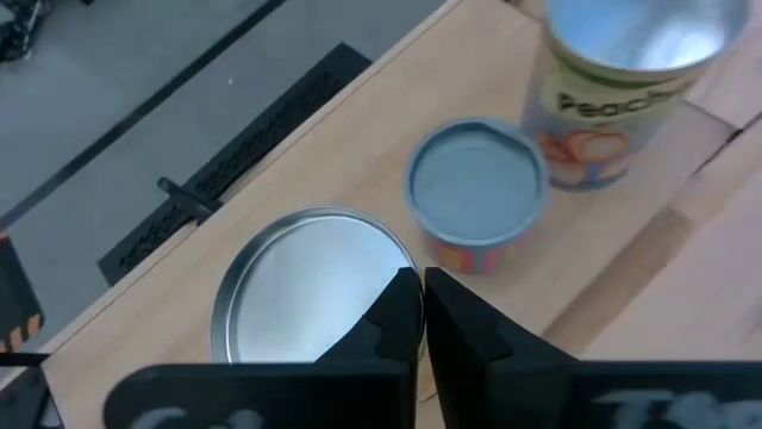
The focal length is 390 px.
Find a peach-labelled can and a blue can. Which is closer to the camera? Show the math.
Peach-labelled can: pixel (626, 84), depth ≈ 14.1 cm
Blue can: pixel (476, 192), depth ≈ 17.7 cm
Comparison: 14.1 < 17.7
Closer: peach-labelled can
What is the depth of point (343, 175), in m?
0.25
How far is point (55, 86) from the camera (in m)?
1.70
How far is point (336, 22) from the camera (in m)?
1.52
